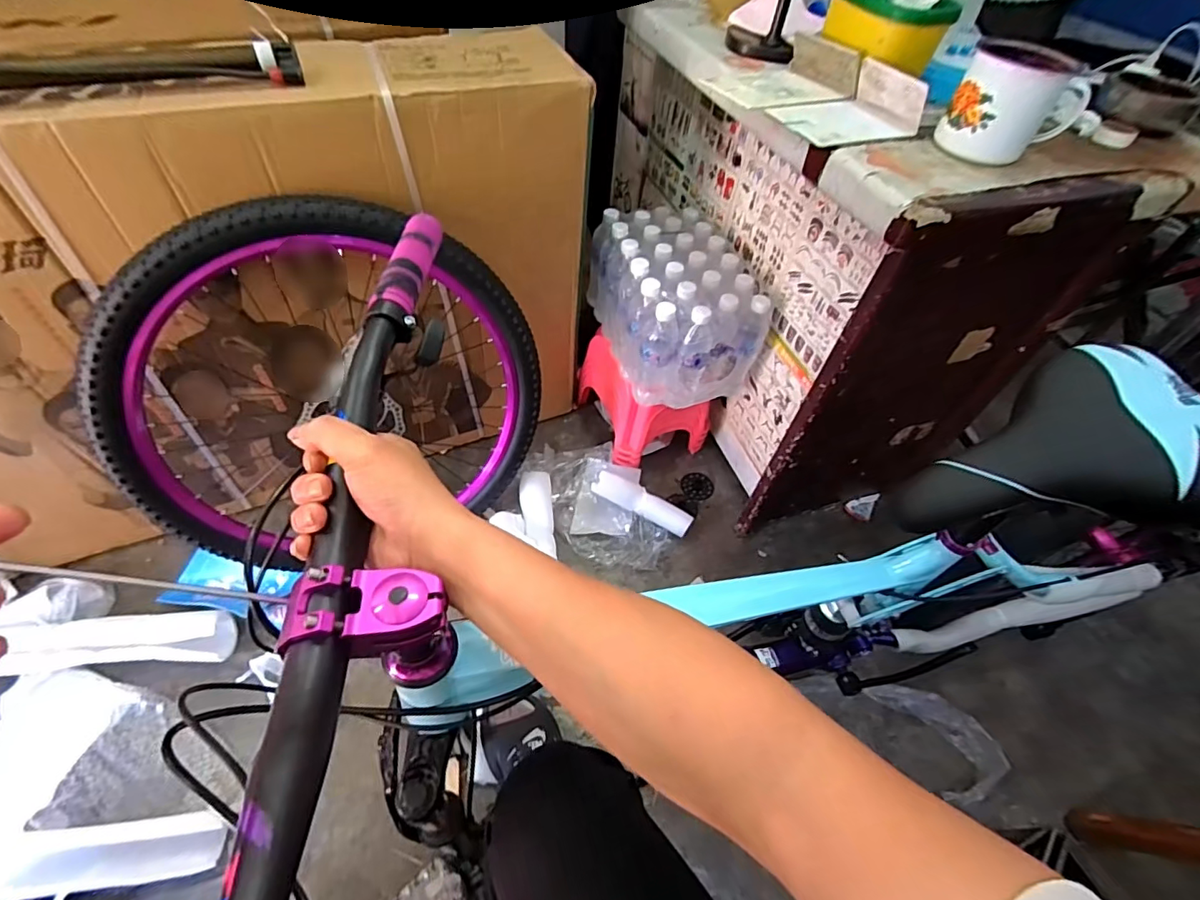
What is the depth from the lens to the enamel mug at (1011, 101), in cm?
59.1
